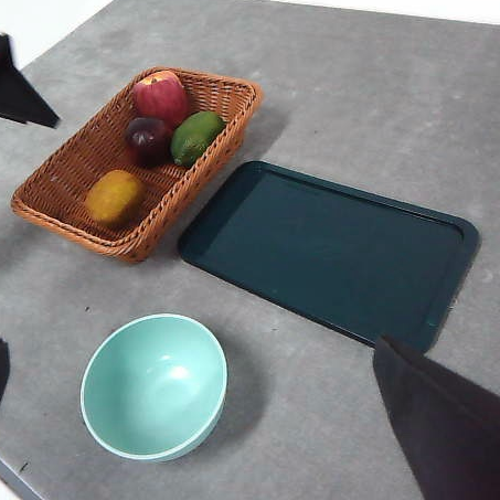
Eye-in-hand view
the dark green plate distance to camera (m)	0.499
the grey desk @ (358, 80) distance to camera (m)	0.663
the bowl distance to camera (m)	0.439
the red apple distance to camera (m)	0.618
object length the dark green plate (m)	0.269
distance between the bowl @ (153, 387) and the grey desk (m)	0.481
